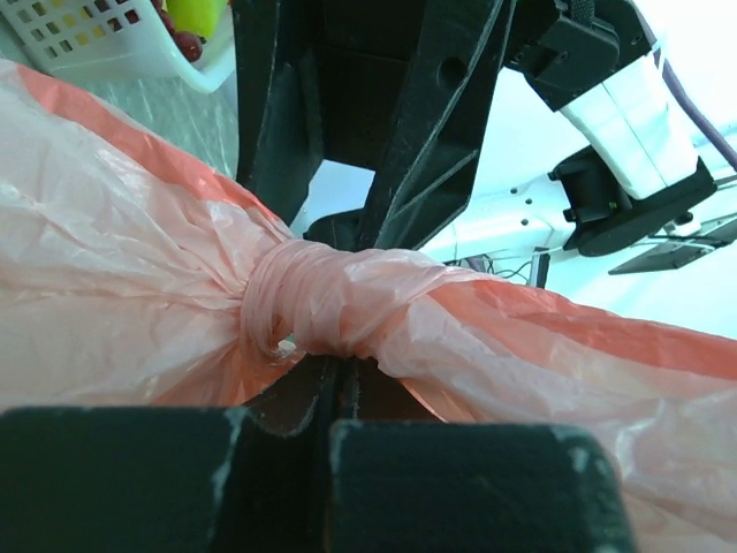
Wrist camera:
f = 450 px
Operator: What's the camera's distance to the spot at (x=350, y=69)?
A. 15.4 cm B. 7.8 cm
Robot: A. 15.4 cm
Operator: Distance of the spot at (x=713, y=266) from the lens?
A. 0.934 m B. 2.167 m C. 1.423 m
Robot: A. 0.934 m
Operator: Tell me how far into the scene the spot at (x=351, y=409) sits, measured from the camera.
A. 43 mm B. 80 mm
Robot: B. 80 mm
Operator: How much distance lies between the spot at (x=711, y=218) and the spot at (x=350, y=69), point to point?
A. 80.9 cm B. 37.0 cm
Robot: A. 80.9 cm
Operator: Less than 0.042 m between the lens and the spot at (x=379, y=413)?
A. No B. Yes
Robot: A. No
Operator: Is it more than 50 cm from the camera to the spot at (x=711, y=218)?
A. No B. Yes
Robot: B. Yes
